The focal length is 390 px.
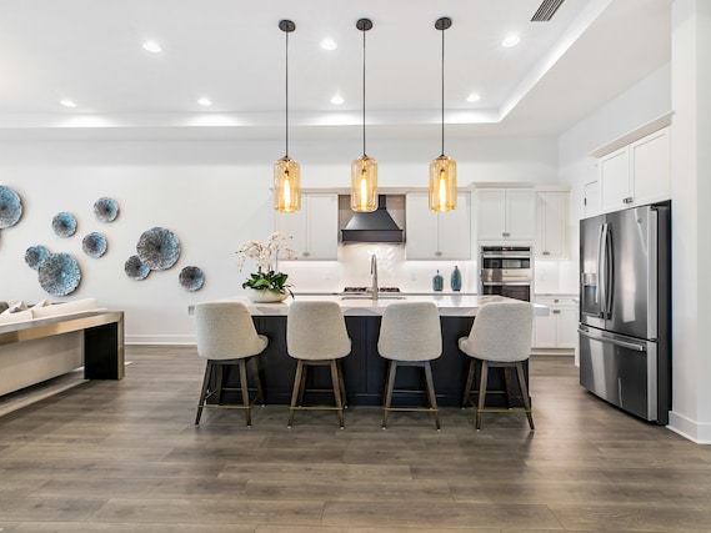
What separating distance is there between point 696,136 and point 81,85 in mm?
6188

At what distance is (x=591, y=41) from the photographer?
3426 mm

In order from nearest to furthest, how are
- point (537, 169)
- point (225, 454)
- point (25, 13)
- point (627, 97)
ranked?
point (225, 454) → point (25, 13) → point (627, 97) → point (537, 169)

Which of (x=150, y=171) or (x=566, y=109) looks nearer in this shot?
(x=566, y=109)

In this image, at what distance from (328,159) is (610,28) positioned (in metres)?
3.84

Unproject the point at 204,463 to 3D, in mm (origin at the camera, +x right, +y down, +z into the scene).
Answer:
(-958, 1252, 2468)

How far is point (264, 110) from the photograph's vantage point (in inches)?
215

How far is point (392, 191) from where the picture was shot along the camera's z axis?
227 inches

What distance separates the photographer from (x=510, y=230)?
5531mm

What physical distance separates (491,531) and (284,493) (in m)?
1.08

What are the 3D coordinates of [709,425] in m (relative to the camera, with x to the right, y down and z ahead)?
(2.46, 1.11, 2.69)

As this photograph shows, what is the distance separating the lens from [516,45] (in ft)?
12.5

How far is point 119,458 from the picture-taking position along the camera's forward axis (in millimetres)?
2543

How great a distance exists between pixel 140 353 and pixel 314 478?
435 centimetres

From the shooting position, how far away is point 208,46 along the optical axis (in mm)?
3851

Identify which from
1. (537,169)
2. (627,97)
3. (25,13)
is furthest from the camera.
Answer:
(537,169)

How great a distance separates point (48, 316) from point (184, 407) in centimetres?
192

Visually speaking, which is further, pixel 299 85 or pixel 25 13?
pixel 299 85

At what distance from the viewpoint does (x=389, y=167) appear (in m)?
6.06

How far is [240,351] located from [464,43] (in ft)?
11.5

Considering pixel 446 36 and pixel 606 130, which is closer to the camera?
pixel 446 36

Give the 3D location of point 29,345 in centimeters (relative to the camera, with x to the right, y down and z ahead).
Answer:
(-319, 77, 382)

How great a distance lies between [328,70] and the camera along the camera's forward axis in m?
4.31
